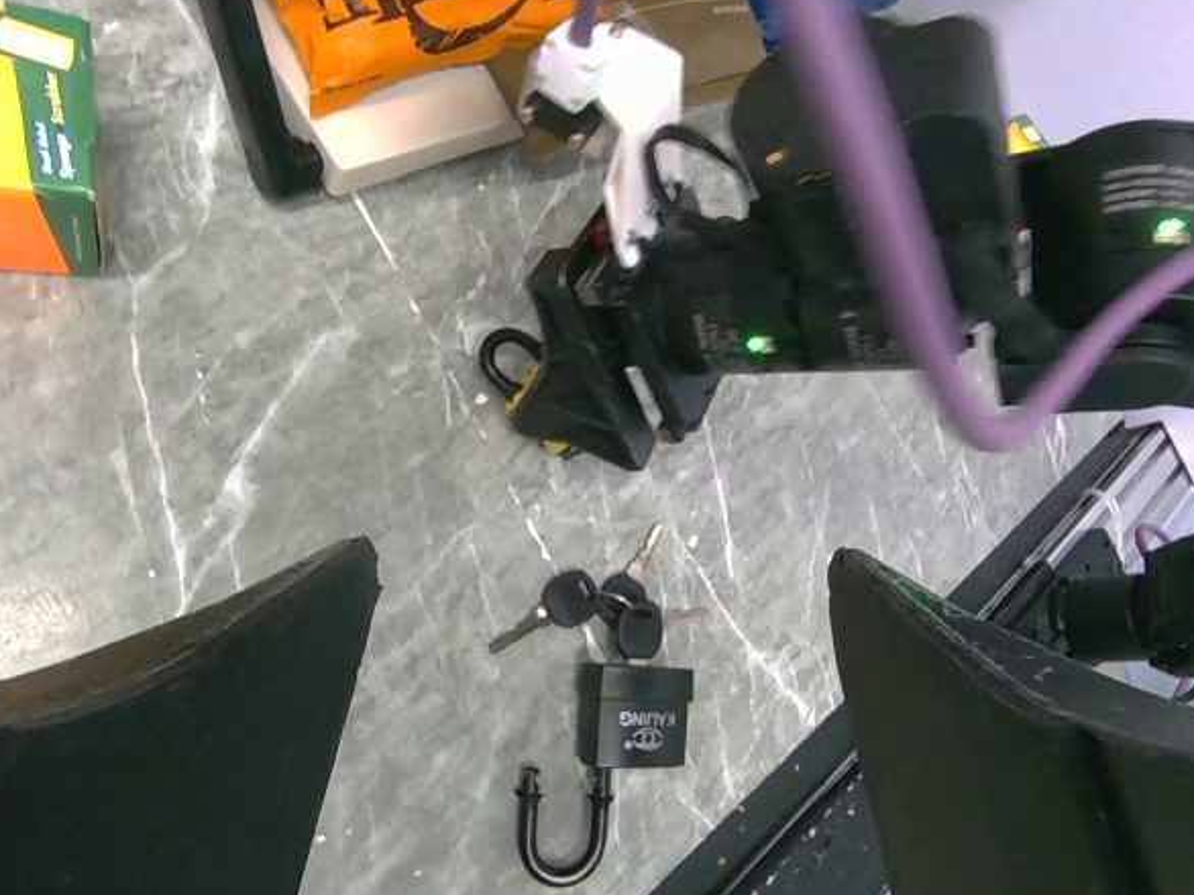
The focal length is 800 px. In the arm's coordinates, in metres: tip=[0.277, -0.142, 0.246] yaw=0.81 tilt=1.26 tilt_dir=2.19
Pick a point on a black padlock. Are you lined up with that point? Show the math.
Black padlock: at (632, 718)
Going straight down, the gripper lands at: (341, 656)
Error right in the picture ~ 0.131 m
Error up in the picture ~ -0.023 m
Picture right, in the arm's axes = (cos(yaw), sin(yaw)) = (cos(0.81), sin(0.81)) = (0.689, 0.724)
Picture up, in the arm's axes = (-sin(yaw), cos(yaw)) = (-0.724, 0.689)
Move = error right * picture right + error up * picture up = 0.131 * (0.689, 0.724) + (-0.023) * (-0.724, 0.689) = (0.107, 0.079) m
Goal = tip + move = (0.277, -0.142) + (0.107, 0.079) = (0.384, -0.063) m
Length of the move = sqrt(0.107**2 + 0.079**2) = 0.133 m
Lined up (within 0.02 m)? 0.133 >= 0.02, so no
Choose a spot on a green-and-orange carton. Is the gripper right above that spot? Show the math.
Green-and-orange carton: at (39, 111)
Going straight down, the gripper lands at: (341, 656)
Error right in the picture ~ -0.136 m
Error up in the picture ~ 0.166 m
Picture right, in the arm's axes = (cos(yaw), sin(yaw)) = (cos(0.81), sin(0.81)) = (0.689, 0.724)
Picture up, in the arm's axes = (-sin(yaw), cos(yaw)) = (-0.724, 0.689)
Move = error right * picture right + error up * picture up = -0.136 * (0.689, 0.724) + 0.166 * (-0.724, 0.689) = (-0.214, 0.016) m
Goal = tip + move = (0.277, -0.142) + (-0.214, 0.016) = (0.063, -0.126) m
Length of the move = sqrt((-0.214)**2 + 0.016**2) = 0.215 m
Lined up (within 0.02 m)? 0.215 >= 0.02, so no
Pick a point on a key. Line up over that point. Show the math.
Key: at (569, 600)
Going straight down, the gripper lands at: (341, 656)
Error right in the picture ~ 0.105 m
Error up in the picture ~ 0.033 m
Picture right, in the arm's axes = (cos(yaw), sin(yaw)) = (cos(0.81), sin(0.81)) = (0.689, 0.724)
Picture up, in the arm's axes = (-sin(yaw), cos(yaw)) = (-0.724, 0.689)
Move = error right * picture right + error up * picture up = 0.105 * (0.689, 0.724) + 0.033 * (-0.724, 0.689) = (0.048, 0.099) m
Goal = tip + move = (0.277, -0.142) + (0.048, 0.099) = (0.325, -0.043) m
Length of the move = sqrt(0.048**2 + 0.099**2) = 0.110 m
Lined up before the move (within 0.02 m)? 0.110 >= 0.02, so no
